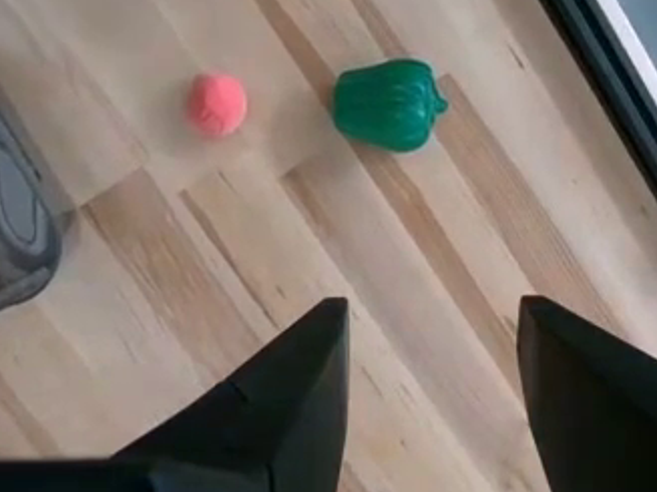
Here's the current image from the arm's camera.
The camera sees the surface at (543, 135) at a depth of 373 millimetres.
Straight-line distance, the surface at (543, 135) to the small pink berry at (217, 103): 188 millimetres.
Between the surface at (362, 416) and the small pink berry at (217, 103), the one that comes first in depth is the small pink berry at (217, 103).
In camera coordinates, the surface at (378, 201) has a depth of 363 millimetres.
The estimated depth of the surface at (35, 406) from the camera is 345 millimetres.
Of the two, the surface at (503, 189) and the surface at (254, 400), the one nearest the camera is the surface at (254, 400).
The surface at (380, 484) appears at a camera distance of 377 millimetres.
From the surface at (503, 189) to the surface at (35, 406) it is 275 millimetres.
